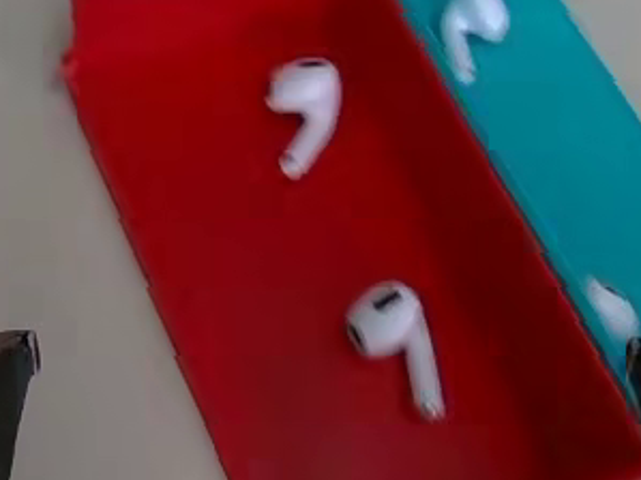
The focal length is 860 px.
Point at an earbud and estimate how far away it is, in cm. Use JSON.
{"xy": [305, 86], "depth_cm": 23.1}
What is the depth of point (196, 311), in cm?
20.9
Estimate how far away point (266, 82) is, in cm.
24.1
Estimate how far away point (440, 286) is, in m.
0.224
